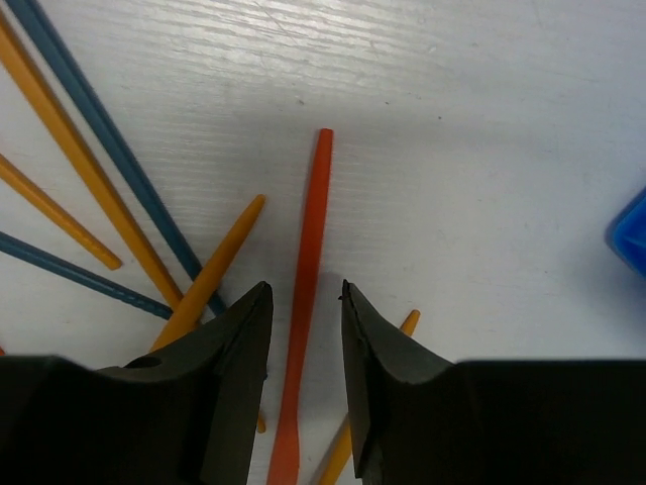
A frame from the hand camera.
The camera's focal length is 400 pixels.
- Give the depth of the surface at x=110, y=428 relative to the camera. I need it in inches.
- The surface at x=110, y=428 sits about 1.7 inches away.
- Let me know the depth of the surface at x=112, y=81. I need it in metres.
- Around 0.124 metres.
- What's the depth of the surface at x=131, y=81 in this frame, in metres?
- Roughly 0.124 metres.
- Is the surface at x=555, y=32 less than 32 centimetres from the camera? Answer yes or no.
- Yes
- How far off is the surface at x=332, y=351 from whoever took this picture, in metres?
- I'd estimate 0.169 metres.
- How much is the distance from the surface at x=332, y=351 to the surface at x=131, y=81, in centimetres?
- Roughly 12.5 centimetres in a straight line.
